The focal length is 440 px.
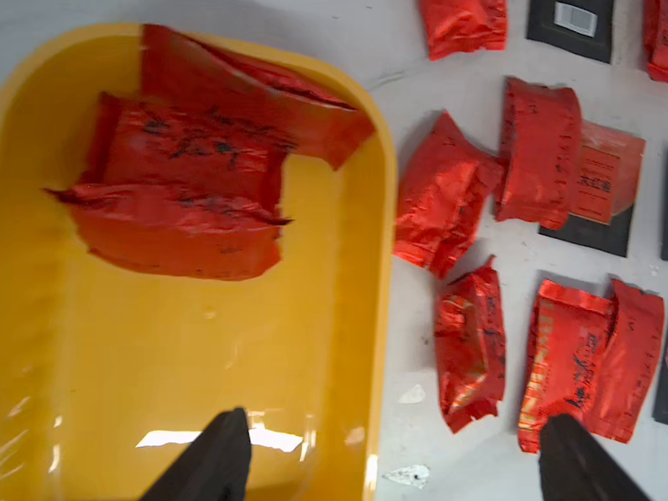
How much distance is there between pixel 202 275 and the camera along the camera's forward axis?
0.24m

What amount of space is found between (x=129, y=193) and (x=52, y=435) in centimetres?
12.7

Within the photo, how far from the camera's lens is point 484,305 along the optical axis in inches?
10.57

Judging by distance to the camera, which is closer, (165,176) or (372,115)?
(372,115)

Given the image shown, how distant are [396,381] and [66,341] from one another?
0.18 meters

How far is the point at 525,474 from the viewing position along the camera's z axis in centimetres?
31.0

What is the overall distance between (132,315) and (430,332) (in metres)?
0.17

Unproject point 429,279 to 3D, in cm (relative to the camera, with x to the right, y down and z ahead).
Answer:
(6.4, 1.7, 28.9)

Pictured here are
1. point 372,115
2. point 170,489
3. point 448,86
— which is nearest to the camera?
point 170,489

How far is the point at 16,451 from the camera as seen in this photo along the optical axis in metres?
0.23

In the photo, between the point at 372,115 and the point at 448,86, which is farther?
the point at 448,86

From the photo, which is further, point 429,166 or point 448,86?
point 448,86

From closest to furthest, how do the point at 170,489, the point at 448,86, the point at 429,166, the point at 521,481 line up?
the point at 170,489
the point at 429,166
the point at 448,86
the point at 521,481

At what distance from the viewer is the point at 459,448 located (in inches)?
11.80

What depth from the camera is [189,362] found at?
26.5 cm

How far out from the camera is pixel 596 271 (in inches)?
12.34

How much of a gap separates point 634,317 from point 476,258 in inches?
5.09

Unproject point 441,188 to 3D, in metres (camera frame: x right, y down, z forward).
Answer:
(0.065, -0.035, 0.256)

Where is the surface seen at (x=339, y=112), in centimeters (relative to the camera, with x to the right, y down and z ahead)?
(0.3, -6.2, 20.8)

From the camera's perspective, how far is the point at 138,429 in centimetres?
26.3

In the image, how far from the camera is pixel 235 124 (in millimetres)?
228

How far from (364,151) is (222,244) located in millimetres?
82

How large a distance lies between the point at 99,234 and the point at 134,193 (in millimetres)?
26
